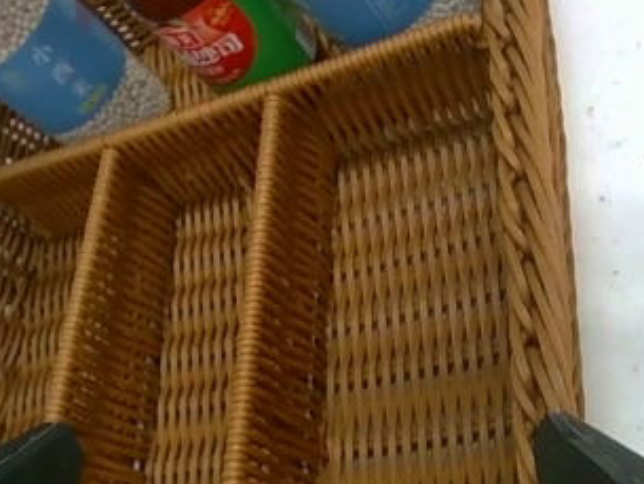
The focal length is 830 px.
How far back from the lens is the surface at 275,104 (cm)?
approx. 32.7cm
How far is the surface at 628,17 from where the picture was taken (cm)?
approx. 33.9cm
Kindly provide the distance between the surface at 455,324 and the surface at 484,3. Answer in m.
approx. 0.112m
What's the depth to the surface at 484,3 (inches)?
approx. 11.6in
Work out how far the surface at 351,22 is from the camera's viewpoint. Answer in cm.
approx. 32.2cm
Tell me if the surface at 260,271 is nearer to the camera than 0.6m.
yes
